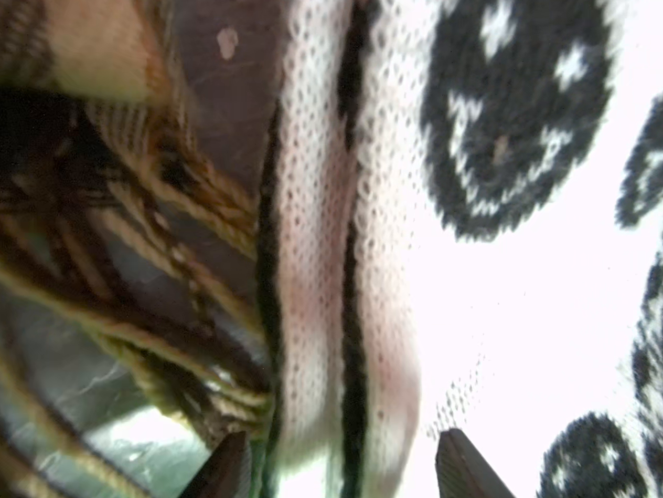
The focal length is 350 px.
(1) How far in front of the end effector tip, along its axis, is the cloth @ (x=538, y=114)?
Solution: 2.9 cm.
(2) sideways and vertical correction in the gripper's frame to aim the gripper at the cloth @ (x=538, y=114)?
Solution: 4.8 cm to the right, then 7.6 cm up.
